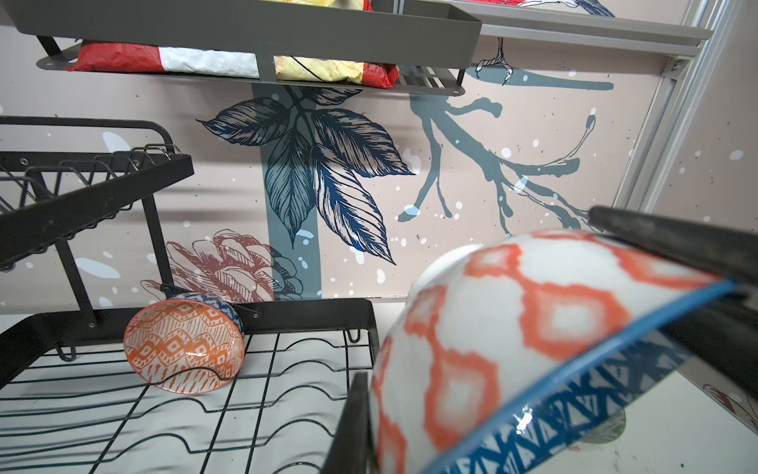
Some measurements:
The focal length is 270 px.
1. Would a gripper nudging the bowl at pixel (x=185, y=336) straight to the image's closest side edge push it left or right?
left
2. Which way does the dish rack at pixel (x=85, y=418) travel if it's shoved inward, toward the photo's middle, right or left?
right
